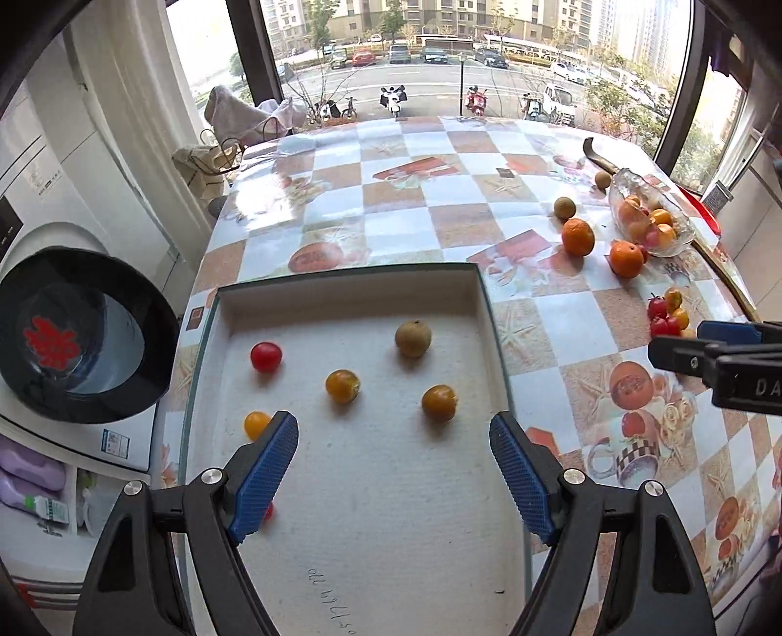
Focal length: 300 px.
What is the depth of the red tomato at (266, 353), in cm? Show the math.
Actual size ≈ 2.3 cm
Opposite edges: (266, 341), (266, 374)
Apparent size = 374 − 341 = 33 px
Depth = focal length × actual size / apparent size = 300 × 2.3 / 33 = 20.9 cm
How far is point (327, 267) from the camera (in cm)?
26.1
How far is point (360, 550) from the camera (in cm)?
14.8
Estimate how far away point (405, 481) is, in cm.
16.9
